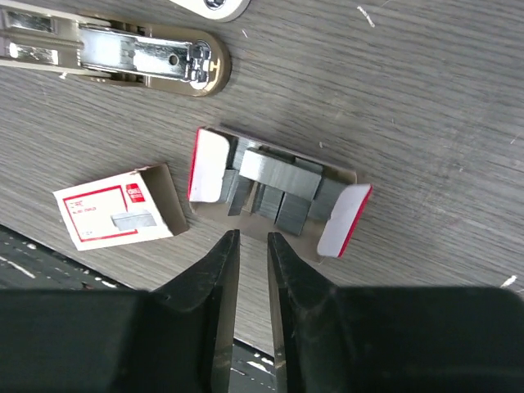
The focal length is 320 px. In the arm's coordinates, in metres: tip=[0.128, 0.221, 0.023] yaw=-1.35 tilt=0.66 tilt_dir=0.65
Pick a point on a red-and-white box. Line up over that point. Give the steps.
Red-and-white box: pixel (133, 206)
Going straight down, the gripper lands at: (256, 234)
Offset right in the image ≈ -0.061 m
Offset up in the image ≈ 0.012 m
Image right, in the arm's axes = (cos(yaw), sin(yaw)) = (cos(-1.35), sin(-1.35)) = (0.219, -0.976)
Image up, in the arm's axes = (-sin(yaw), cos(yaw)) = (0.976, 0.219)
Move = offset right * image right + offset up * image up = -0.061 * (0.219, -0.976) + 0.012 * (0.976, 0.219) = (-0.002, 0.062) m
New position = tip + move = (0.128, 0.221) + (-0.002, 0.062) = (0.126, 0.283) m
Length of the move = sqrt((-0.002)^2 + 0.062^2) = 0.062 m
Lined up already (within 0.02 m)? 0.062 >= 0.02, so no
